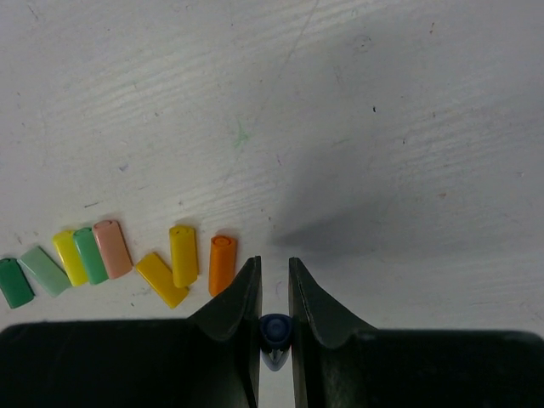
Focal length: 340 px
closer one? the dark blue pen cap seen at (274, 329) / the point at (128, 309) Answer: The dark blue pen cap seen at (274, 329).
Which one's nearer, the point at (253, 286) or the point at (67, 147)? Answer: The point at (253, 286).
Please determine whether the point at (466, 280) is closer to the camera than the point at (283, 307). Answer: Yes.
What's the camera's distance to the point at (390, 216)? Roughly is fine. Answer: 14 centimetres.
